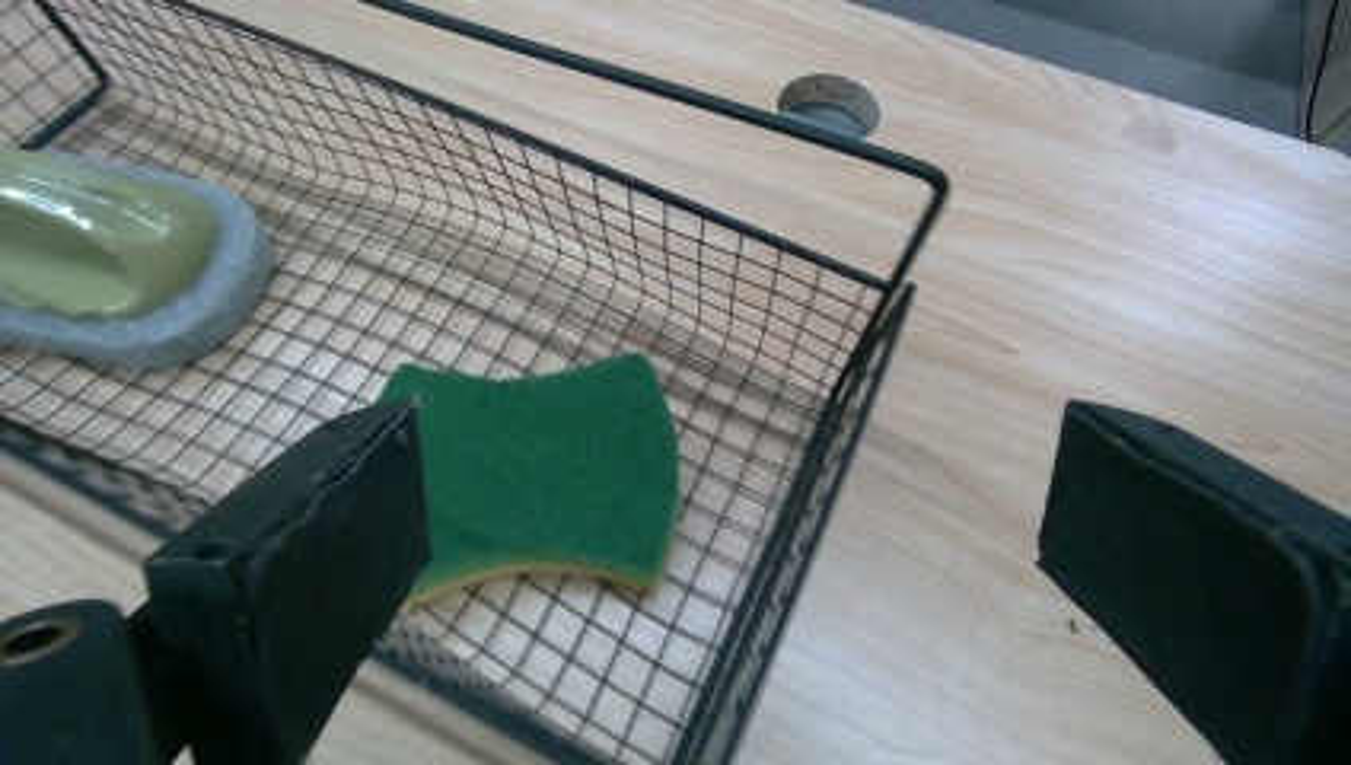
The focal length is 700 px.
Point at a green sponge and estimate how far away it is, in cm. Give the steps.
Pixel: (549, 457)
Edge pixels: (527, 379), (538, 567)
Apparent size = sqrt((538 - 527)**2 + (567 - 379)**2) = 188 px
Actual size ~ 6.1 cm
Depth = focal length * actual size / apparent size = 700 * 6.1 / 188 = 22.7 cm
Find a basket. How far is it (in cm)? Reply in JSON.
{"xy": [489, 259], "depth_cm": 28.2}
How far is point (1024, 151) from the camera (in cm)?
32.5
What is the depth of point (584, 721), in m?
0.21
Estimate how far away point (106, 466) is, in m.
0.24
